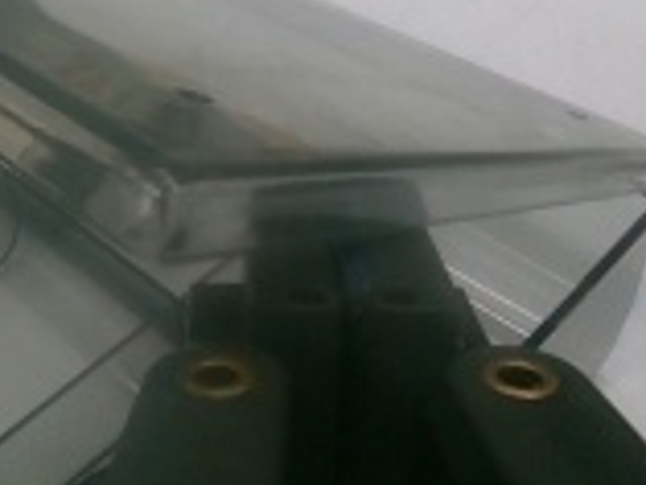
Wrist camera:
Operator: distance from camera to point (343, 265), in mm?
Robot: 91 mm.
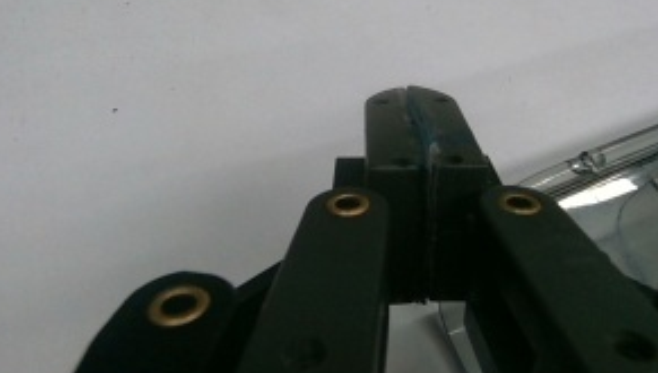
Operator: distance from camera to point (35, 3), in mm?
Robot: 173 mm.
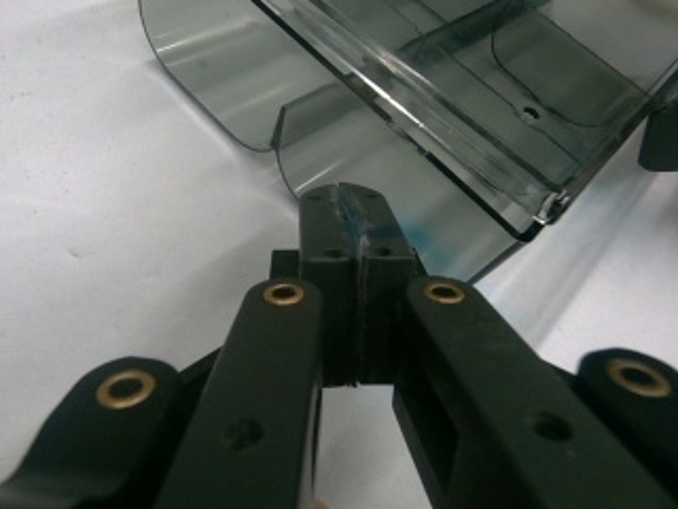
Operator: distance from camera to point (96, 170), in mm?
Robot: 118 mm.
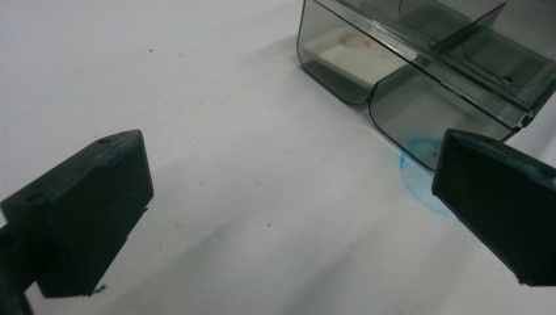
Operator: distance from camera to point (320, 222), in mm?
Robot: 130 mm.
